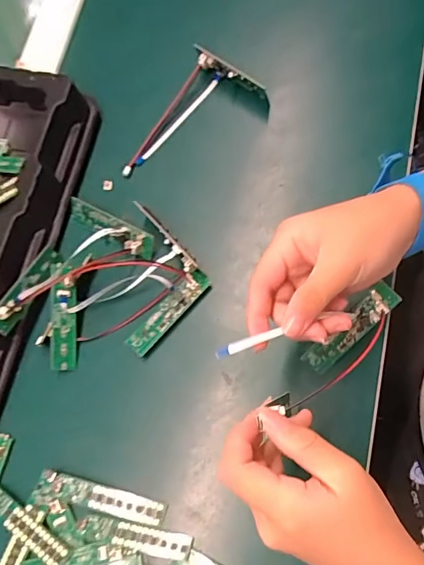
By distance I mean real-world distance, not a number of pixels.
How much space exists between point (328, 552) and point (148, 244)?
0.935 feet

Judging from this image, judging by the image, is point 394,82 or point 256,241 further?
point 394,82

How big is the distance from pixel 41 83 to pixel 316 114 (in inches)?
9.50

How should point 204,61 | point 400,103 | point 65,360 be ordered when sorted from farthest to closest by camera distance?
point 204,61 > point 400,103 > point 65,360

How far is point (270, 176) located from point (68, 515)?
12.80 inches

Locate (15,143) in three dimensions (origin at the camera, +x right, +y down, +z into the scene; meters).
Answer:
(-0.169, -0.114, 0.469)

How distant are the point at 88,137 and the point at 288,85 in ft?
0.634

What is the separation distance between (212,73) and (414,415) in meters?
0.390

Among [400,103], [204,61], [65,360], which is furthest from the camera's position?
[204,61]

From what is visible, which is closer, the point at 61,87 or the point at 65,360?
the point at 65,360

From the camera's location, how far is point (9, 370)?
1.228 ft

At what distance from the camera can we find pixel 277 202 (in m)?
0.403

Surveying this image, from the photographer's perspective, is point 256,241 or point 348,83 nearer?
point 256,241

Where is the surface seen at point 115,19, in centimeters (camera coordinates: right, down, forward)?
(-9.0, -26.3, 56.1)

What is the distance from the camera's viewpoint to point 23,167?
44.5 cm

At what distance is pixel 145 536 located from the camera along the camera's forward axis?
0.296 metres

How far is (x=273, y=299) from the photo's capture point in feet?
0.906

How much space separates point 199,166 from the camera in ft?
1.460

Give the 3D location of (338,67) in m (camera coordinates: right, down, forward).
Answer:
(0.130, -0.203, 0.473)

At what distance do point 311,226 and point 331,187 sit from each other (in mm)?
151

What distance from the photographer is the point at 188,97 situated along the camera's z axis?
46.9 centimetres

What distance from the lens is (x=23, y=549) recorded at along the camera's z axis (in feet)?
1.010

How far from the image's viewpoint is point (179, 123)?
464mm
